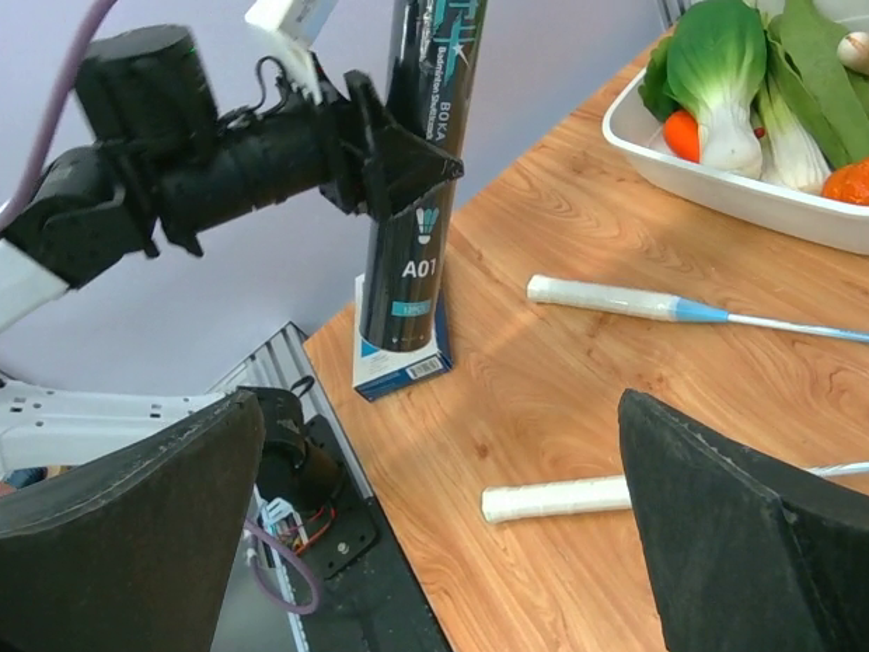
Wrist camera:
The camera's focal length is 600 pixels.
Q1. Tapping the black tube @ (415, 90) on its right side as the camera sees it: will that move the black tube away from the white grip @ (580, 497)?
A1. Yes.

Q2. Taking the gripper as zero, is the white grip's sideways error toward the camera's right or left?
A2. Right.

